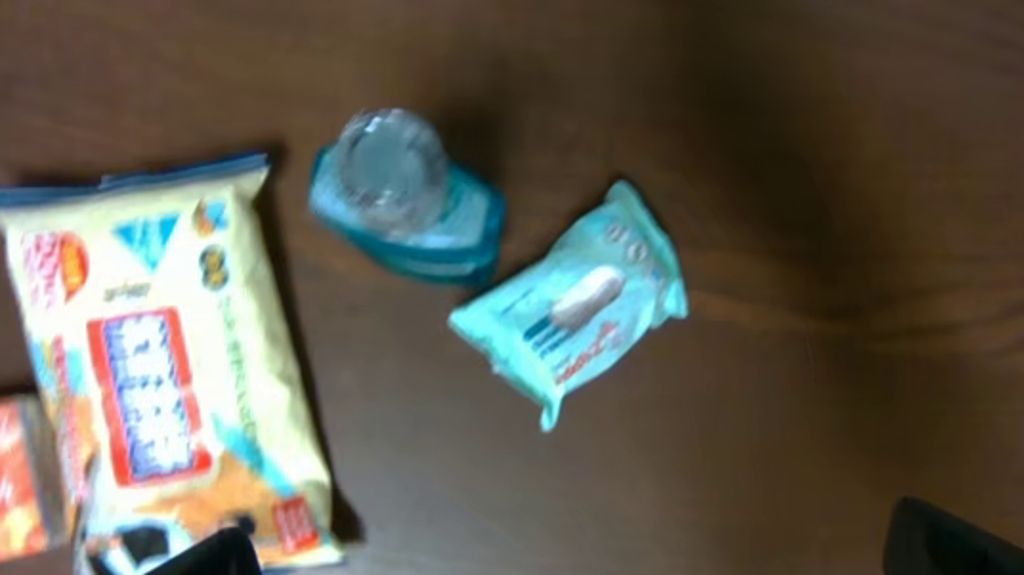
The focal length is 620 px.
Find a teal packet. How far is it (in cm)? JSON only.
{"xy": [556, 323], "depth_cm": 32.7}
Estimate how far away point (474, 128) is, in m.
0.354
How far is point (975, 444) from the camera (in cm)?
39.6
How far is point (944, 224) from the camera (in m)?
0.395
